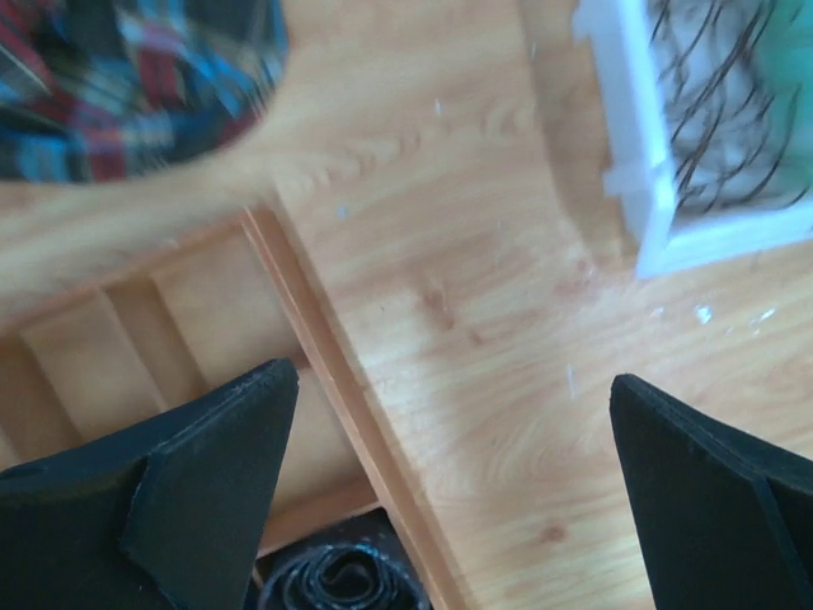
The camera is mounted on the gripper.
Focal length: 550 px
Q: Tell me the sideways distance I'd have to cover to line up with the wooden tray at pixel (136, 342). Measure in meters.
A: I'd say 0.169 meters to the left.
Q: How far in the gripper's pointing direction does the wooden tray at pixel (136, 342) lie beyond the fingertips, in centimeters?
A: About 8.7 centimeters, forward only.
